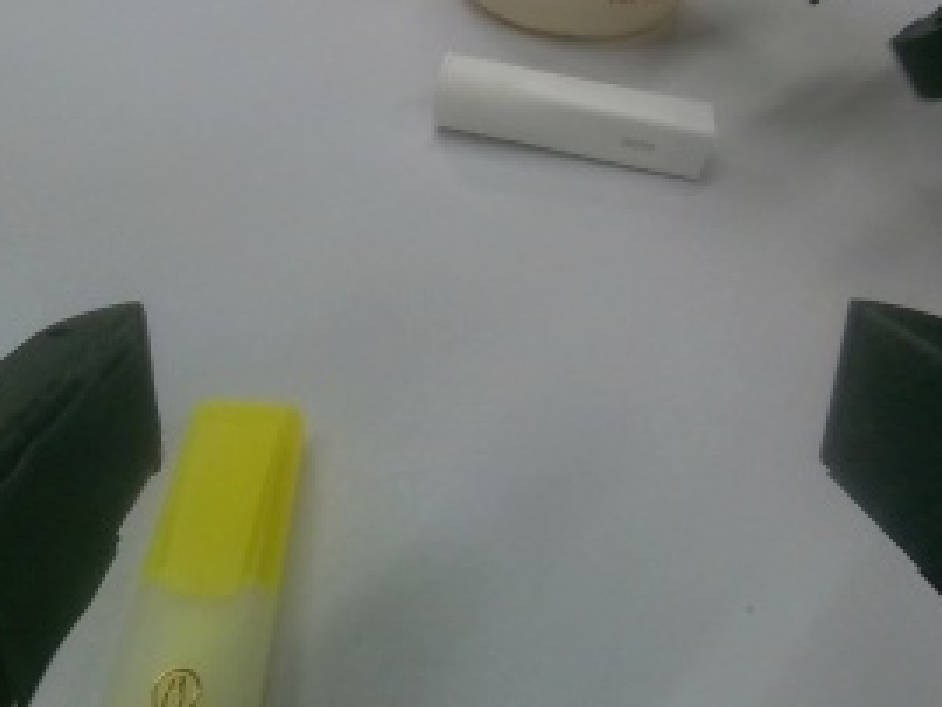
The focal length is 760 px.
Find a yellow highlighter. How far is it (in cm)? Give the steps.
Pixel: (197, 638)
Edge pixels: (151, 547), (282, 569)
Span in the image = sqrt((282 - 151)^2 + (569 - 547)^2) = 133 px
Physical span ≈ 2.3 cm
Depth = focal length * physical span / span in the image = 760 * 2.3 / 133 = 13.1 cm
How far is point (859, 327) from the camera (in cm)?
8.8
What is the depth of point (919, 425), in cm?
7.9
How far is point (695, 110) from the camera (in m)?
0.24
